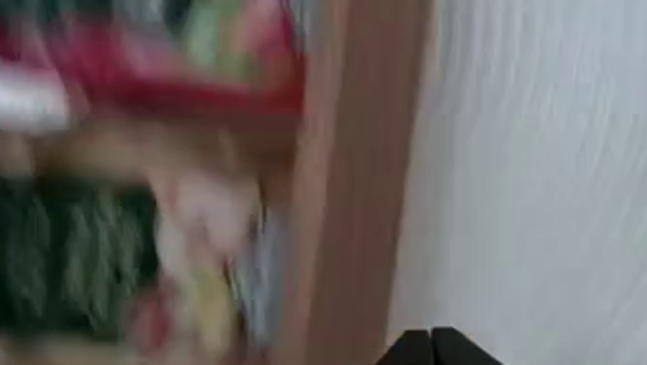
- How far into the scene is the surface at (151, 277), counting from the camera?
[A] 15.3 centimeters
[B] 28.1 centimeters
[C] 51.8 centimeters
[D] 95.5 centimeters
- [A] 15.3 centimeters
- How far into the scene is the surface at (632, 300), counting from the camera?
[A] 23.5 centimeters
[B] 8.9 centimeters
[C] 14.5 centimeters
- [C] 14.5 centimeters
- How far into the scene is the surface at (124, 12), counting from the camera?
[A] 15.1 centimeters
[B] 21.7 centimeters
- [A] 15.1 centimeters
